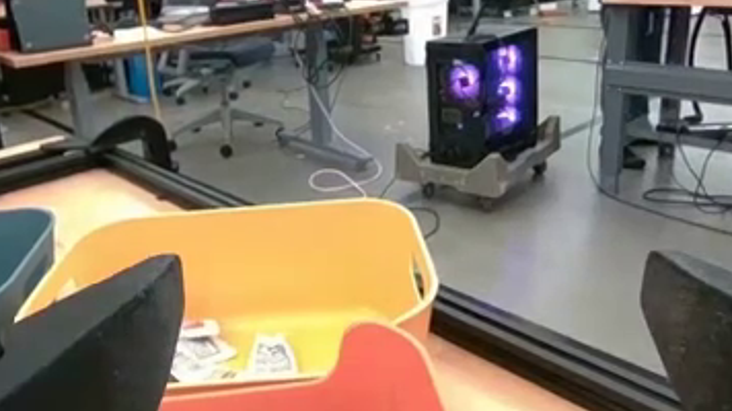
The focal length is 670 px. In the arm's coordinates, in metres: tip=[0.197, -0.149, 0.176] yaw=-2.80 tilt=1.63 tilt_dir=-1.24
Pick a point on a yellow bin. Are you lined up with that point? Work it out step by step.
Yellow bin: at (299, 270)
Spot straight below the gripper: below the picture
Gap right in the picture ≈ -0.051 m
Gap up in the picture ≈ 0.304 m
Picture right, in the arm's axes = (cos(yaw), sin(yaw)) = (cos(-2.80), sin(-2.80)) = (-0.942, -0.335)
Picture up, in the arm's axes = (-sin(yaw), cos(yaw)) = (0.335, -0.942)
Move = gap right × picture right + gap up × picture up = -0.051 × (-0.942, -0.335) + 0.304 × (0.335, -0.942) = (0.150, -0.269) m
New position = tip + move = (0.197, -0.149) + (0.150, -0.269) = (0.347, -0.418) m
Length of the move = √(0.150² + (-0.269)²) = 0.308 m
Lined up (within 0.02 m)? 0.308 ≥ 0.02, so no
